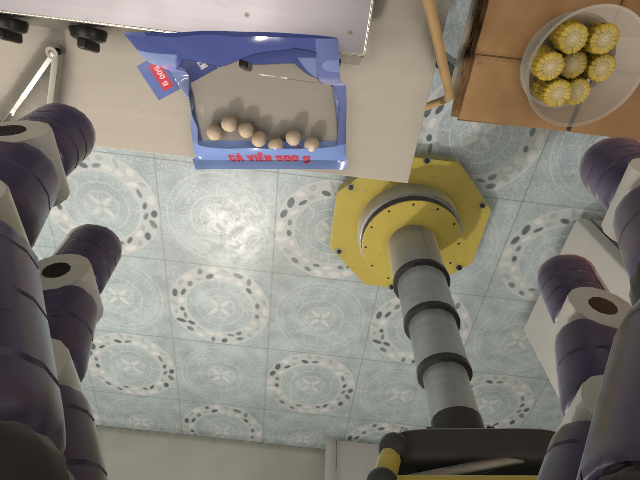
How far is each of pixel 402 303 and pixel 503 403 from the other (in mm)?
1330

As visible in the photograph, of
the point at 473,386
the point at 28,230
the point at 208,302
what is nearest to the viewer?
the point at 28,230

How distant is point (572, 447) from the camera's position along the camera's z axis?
0.404ft

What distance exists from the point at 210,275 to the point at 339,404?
3.235 ft

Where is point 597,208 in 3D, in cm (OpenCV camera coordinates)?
(101.8, -11.6, 158.0)

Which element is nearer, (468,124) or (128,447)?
(468,124)

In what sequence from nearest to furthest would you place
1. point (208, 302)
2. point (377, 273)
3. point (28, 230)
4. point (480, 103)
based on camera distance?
1. point (28, 230)
2. point (480, 103)
3. point (377, 273)
4. point (208, 302)

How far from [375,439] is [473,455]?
1.82 metres

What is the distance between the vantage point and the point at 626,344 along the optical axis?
8.3cm

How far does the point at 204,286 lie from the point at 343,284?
1.964 ft

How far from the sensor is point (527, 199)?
61.96 inches

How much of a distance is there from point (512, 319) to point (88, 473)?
2.00m

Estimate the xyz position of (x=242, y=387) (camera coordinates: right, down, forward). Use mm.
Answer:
(-394, 751, 2192)

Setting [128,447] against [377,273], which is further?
[128,447]

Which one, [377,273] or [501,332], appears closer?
[377,273]

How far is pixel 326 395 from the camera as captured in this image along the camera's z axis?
2.19 meters

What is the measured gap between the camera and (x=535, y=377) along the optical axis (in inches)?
81.02

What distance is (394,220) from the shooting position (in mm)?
1463

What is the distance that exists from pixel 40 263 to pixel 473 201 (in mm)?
1517

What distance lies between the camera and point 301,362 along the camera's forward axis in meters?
2.08

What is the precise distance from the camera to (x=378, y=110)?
660 mm

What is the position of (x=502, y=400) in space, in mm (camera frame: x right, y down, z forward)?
(913, 803, 2155)

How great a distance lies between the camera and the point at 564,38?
657 millimetres
